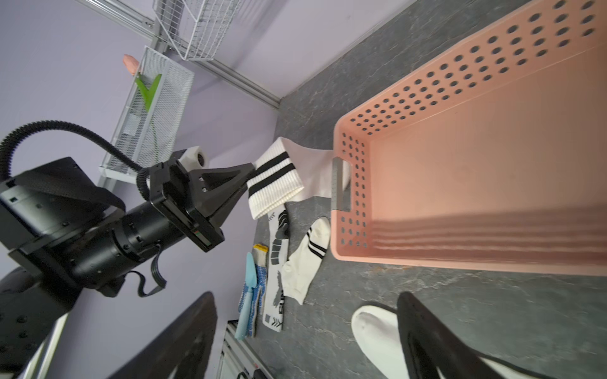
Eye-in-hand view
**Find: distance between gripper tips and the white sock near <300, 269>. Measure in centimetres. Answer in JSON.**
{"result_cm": 37.5}

